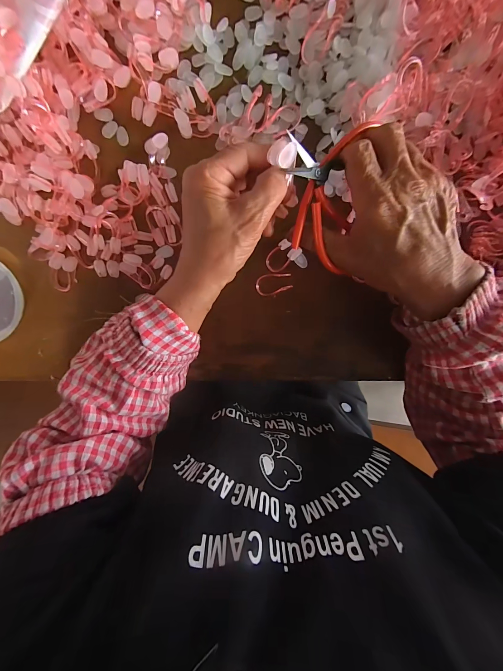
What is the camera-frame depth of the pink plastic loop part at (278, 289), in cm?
28.3
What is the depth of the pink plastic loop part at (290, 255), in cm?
27.5
